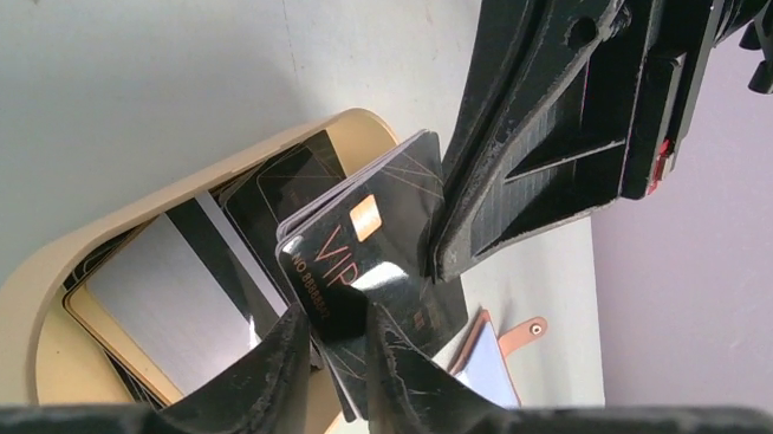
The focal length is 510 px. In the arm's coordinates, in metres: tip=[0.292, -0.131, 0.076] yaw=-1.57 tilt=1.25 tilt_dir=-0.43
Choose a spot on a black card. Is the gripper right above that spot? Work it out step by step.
Black card: pixel (351, 256)
Spot straight below the gripper: (221, 317)
Gap right in the picture ≈ -0.012 m (measured parallel to the ground, though from here the point appears right of the landing spot)
Gap up in the picture ≈ 0.014 m
Picture right, in the arm's axes = (cos(yaw), sin(yaw)) = (cos(-1.57), sin(-1.57)) = (0.001, -1.000)
Picture up, in the arm's axes = (-sin(yaw), cos(yaw)) = (1.000, 0.001)
Move = gap right × picture right + gap up × picture up = -0.012 × (0.001, -1.000) + 0.014 × (1.000, 0.001) = (0.014, 0.012) m
Goal = tip + move = (0.292, -0.131) + (0.014, 0.012) = (0.306, -0.119) m
Distance to move = √(0.014² + 0.012²) = 0.018 m
Lined up (within 0.02 m)? 0.018 < 0.02, so yes
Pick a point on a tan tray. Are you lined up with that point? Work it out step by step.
Tan tray: pixel (65, 362)
Spot straight below the gripper: (221, 317)
Gap right in the picture ≈ -0.047 m
Gap up in the picture ≈ -0.014 m
Picture right, in the arm's axes = (cos(yaw), sin(yaw)) = (cos(-1.57), sin(-1.57)) = (0.001, -1.000)
Picture up, in the arm's axes = (-sin(yaw), cos(yaw)) = (1.000, 0.001)
Move = gap right × picture right + gap up × picture up = -0.047 × (0.001, -1.000) + (-0.014) × (1.000, 0.001) = (-0.014, 0.047) m
Goal = tip + move = (0.292, -0.131) + (-0.014, 0.047) = (0.278, -0.084) m
Distance to move = √((-0.014)² + 0.047²) = 0.049 m
Lined up (within 0.02 m)? 0.049 ≥ 0.02, so no
